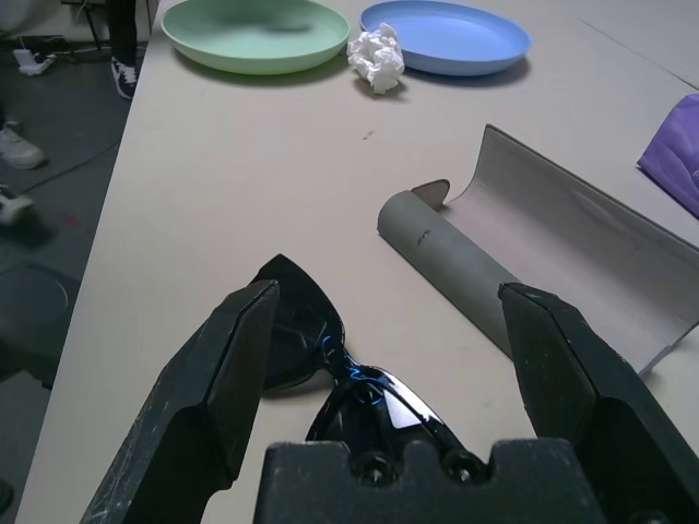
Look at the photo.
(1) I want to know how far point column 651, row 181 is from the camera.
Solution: 33.4 centimeters
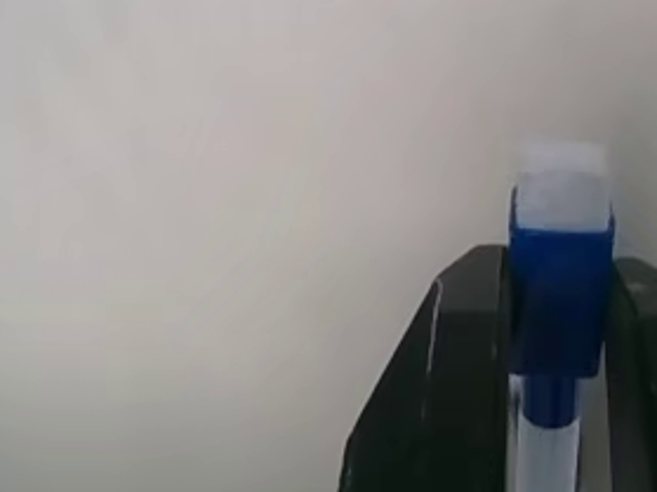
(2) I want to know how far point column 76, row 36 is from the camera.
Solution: 19.2 centimeters
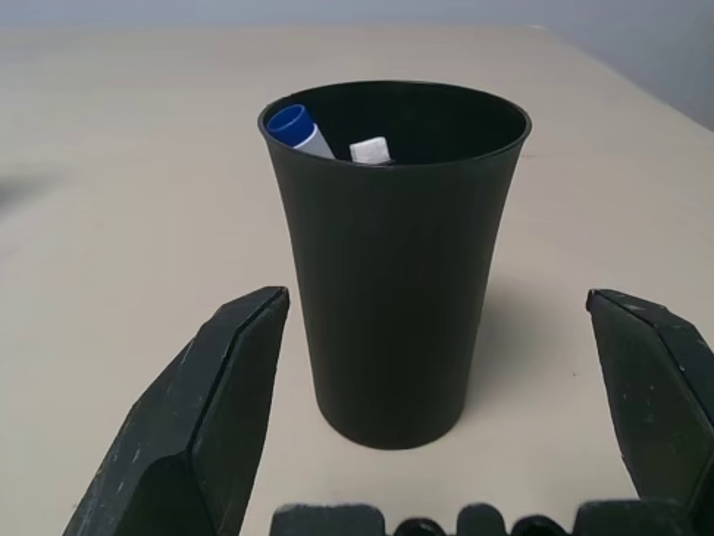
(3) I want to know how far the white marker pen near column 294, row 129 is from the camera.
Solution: 18.0 centimeters
